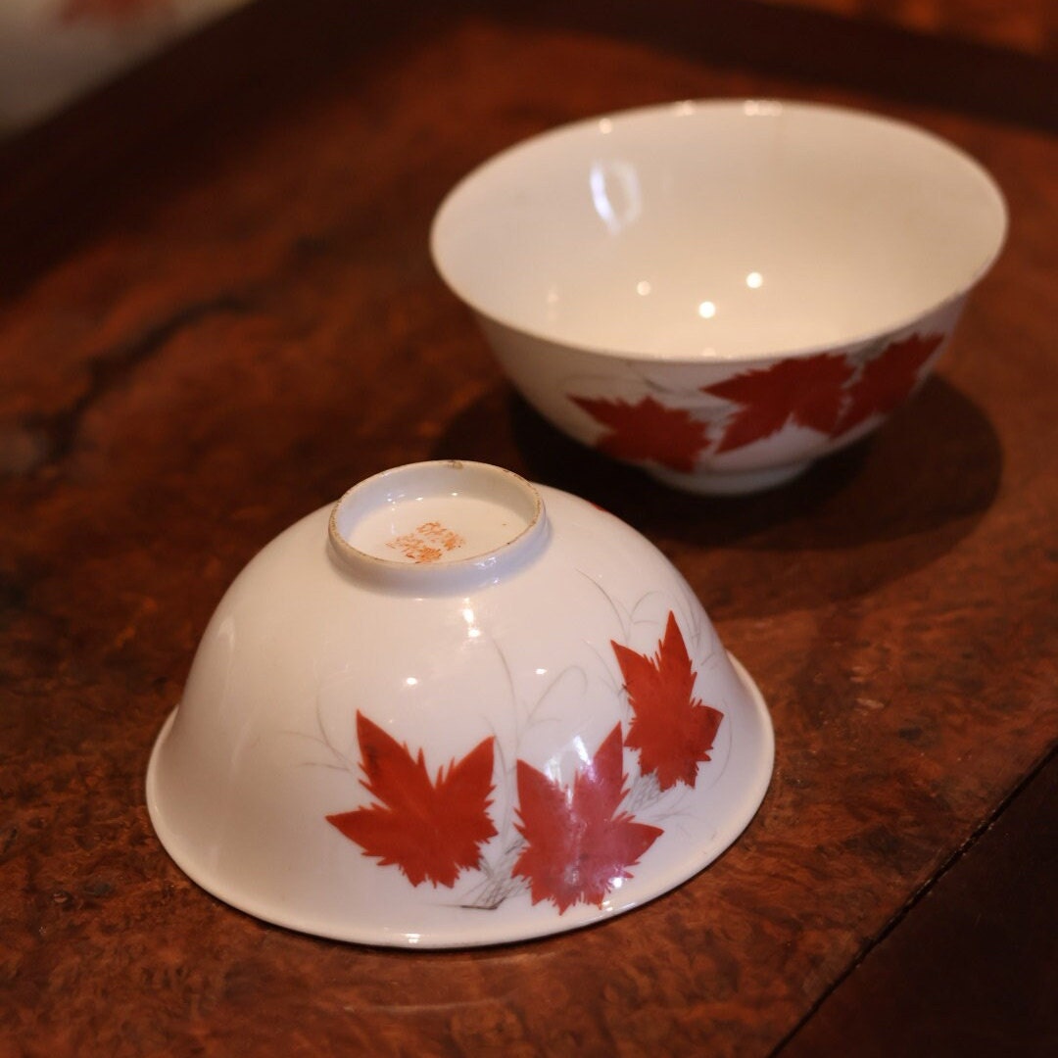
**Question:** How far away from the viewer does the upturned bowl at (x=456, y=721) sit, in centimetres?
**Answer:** about 38.6 centimetres

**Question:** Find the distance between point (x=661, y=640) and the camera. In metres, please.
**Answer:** about 0.407 metres

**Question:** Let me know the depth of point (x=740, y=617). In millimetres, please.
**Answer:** about 471 millimetres

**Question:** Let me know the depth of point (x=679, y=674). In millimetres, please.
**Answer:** about 408 millimetres

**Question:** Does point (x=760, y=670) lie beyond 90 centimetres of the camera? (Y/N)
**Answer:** N

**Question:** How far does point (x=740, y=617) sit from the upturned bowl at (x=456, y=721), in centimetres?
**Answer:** about 10.5 centimetres

